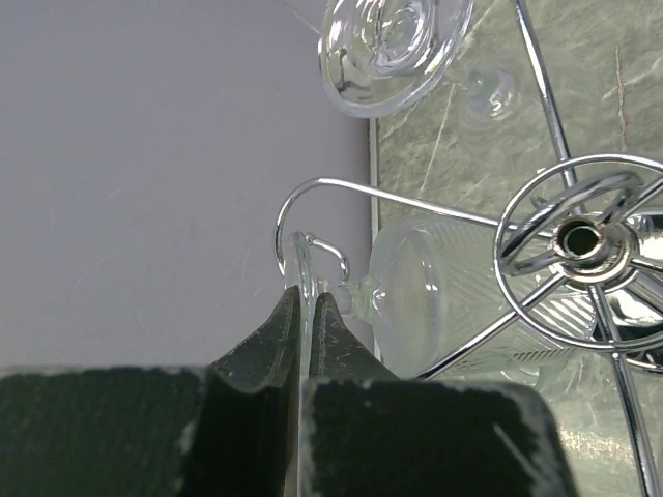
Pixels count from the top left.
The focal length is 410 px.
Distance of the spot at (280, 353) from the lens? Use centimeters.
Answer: approximately 8.8 centimeters
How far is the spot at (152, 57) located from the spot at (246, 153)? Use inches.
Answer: approximately 5.0 inches
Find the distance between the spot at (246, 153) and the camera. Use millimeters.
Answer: approximately 454 millimeters
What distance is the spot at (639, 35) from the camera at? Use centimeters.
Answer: approximately 37.8 centimeters
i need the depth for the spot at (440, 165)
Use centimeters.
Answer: approximately 50.4 centimeters
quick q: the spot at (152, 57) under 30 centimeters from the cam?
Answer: no
